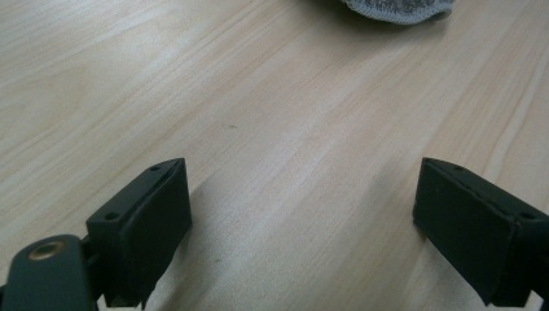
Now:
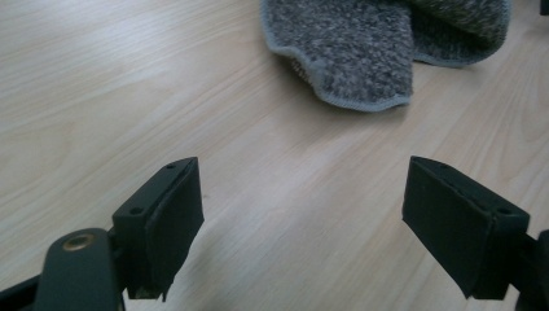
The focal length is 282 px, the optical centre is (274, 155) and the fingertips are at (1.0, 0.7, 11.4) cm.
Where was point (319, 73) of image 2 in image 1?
out of view
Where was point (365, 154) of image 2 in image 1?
[404, 72]
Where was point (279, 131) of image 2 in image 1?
[305, 56]
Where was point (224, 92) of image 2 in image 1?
[241, 23]
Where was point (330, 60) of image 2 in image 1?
out of view
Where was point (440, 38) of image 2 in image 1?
out of view
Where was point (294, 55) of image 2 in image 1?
out of view
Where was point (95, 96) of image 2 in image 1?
[102, 40]
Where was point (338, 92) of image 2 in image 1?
[370, 1]
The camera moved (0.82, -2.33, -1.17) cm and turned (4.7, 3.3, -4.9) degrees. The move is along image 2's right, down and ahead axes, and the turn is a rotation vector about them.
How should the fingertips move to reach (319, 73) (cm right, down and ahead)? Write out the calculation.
In image 1: out of view, so can't triangulate
Estimated depth ≈ 14.9 cm
Right of the camera = (x − centre x) × depth ÷ focal length = (319 − 274) × 14.9 ÷ 282 = 2.4 cm
Down from the camera = (y − centre y) × depth ÷ focal length = (73 − 155) × 14.9 ÷ 282 = -4.3 cm
From the fingertips = (right, down, depth) − fingertips = (2.4, -4.3, 14.9) − (1.0, 0.7, 11.4) = (1.4, -5.0, 3.5) cm
Between the fingers? no
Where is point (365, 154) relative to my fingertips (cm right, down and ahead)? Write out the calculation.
In image 1: (404, 72)
Lens distortion: small
With the camera's turn undone = (404, 72) rotated by (-4.7, -3.3, 4.9) degrees = (388, 108)
Disparity in y = 108 − 154 = -46 px
Pixels from centre = 108 − 155 = -47 px
Depth = (focal length × move down − pixels from centre × move ahead) ÷ disparity = (282 × (-2.33) − (-47) × (-1.17)) ÷ (-46) = (-657.06 − 54.99) ÷ (-46) = -712.05 ÷ (-46) = 15.5 cm
Right of the camera = (x − centre x) × depth ÷ focal length = (365 − 274) × 15.5 ÷ 282 = 5.0 cm
Down from the camera = (y − centre y) × depth ÷ focal length = (154 − 155) × 15.5 ÷ 282 = -0.1 cm
From the fingertips = (right, down, depth) − fingertips = (5.0, -0.1, 15.5) − (1.0, 0.7, 11.4) = (4.0, -0.8, 4.1) cm
Between the fingers? no
